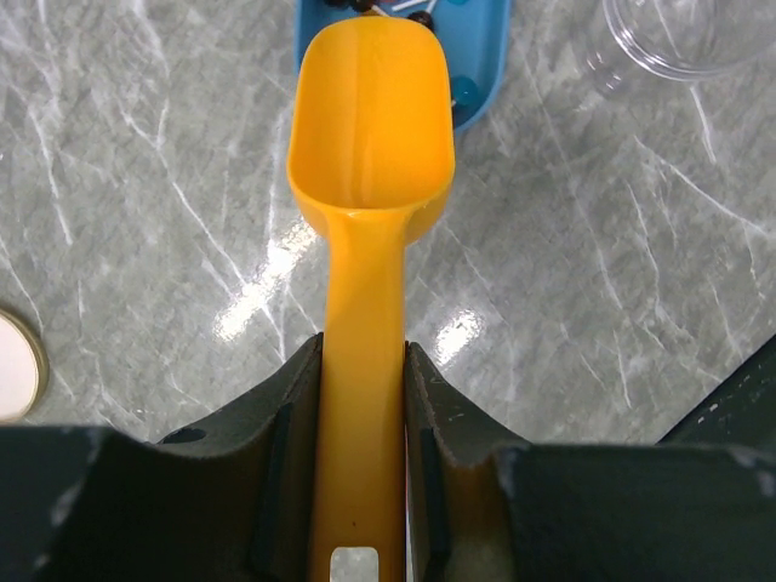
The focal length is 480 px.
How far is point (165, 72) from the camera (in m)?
0.27
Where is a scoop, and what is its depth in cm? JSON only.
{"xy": [359, 124], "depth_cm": 17.7}
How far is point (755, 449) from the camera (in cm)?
29.7
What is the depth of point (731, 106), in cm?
26.5
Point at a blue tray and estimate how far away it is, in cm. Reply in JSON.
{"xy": [473, 29], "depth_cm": 25.6}
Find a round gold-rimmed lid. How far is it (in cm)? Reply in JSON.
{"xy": [22, 354], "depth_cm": 30.4}
